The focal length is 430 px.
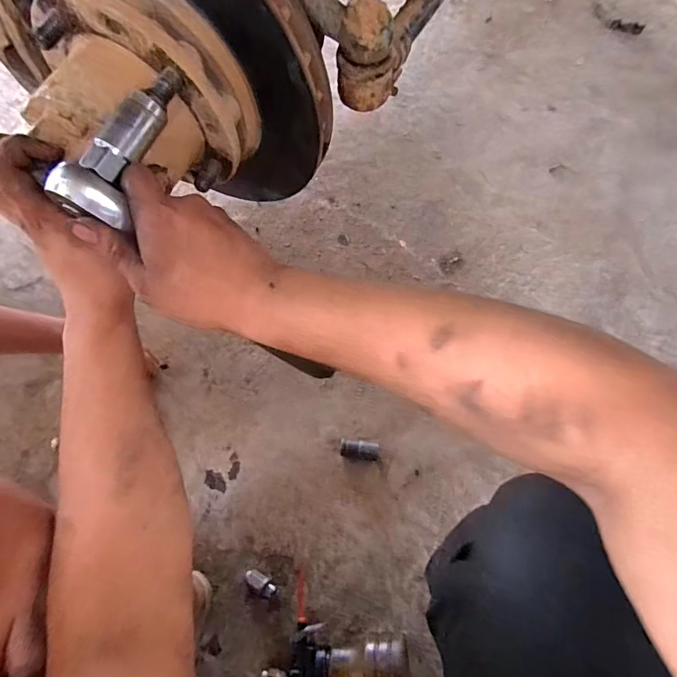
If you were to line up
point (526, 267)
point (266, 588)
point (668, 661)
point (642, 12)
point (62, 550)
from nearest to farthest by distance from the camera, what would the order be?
point (668, 661)
point (62, 550)
point (266, 588)
point (526, 267)
point (642, 12)

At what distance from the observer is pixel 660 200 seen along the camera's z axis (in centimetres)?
87.3

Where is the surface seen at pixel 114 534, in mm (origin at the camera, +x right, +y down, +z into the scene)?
(-149, 130, 286)

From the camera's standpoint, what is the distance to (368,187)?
95.7cm

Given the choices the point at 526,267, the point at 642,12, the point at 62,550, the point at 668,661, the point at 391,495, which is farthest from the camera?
the point at 642,12

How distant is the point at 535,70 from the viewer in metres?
1.095

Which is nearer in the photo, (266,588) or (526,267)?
(266,588)

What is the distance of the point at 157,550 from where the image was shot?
0.964 feet

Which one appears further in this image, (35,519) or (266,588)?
(266,588)

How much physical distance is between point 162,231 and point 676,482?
0.283 metres

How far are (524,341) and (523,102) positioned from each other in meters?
1.073

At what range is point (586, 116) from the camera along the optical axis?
3.361ft

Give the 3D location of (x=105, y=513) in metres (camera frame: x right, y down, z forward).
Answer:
(-0.155, 0.117, 0.287)

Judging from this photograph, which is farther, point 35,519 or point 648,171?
point 648,171

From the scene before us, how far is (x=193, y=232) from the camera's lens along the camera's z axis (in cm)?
26.5

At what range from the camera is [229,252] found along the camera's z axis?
27.1 cm

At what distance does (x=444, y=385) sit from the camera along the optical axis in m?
0.229

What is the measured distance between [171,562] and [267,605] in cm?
39.5

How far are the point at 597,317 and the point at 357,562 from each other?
608 millimetres

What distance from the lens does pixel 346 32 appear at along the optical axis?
0.313 m

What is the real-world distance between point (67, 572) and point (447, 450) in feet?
1.877

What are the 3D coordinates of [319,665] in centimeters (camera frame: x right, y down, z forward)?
(-2.4, 42.6, 56.1)

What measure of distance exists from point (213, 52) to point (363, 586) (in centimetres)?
65.7
